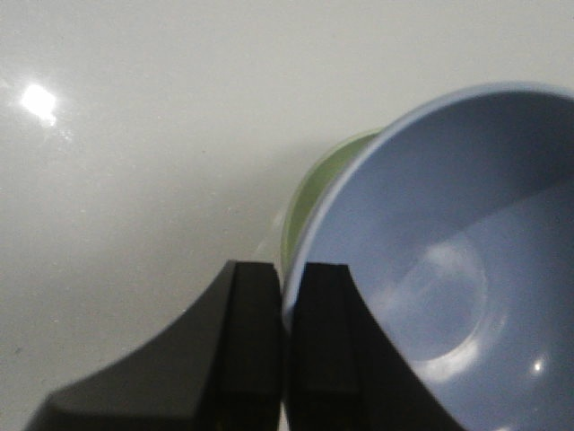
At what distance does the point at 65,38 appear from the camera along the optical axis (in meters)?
0.28

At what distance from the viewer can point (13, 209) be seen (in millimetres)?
263

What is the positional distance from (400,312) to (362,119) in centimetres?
16.4

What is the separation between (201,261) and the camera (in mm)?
271

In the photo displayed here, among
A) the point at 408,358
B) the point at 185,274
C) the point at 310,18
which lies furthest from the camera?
the point at 310,18

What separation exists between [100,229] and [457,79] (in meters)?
0.26

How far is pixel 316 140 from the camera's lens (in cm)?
29.2

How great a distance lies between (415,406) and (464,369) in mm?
112

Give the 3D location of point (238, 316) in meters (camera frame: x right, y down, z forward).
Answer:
(-0.010, 0.025, 0.092)

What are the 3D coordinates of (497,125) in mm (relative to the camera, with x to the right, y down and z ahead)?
(66, -22, 140)

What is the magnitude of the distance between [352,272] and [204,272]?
0.445 ft

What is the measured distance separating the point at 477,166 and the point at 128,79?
0.734 ft

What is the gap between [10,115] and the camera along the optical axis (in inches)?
10.72

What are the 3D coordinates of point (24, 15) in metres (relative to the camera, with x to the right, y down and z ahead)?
(-0.170, -0.116, 0.285)

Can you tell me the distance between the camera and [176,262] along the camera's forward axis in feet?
0.88

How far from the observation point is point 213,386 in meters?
0.07

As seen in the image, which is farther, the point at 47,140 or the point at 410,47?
the point at 410,47

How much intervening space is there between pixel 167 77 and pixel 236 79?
45mm

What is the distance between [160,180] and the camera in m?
0.28

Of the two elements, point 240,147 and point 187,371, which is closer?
point 187,371

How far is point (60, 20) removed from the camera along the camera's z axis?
28.7 cm

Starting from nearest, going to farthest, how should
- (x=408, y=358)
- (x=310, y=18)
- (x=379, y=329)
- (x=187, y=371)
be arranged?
1. (x=187, y=371)
2. (x=379, y=329)
3. (x=408, y=358)
4. (x=310, y=18)

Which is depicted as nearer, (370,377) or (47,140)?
(370,377)
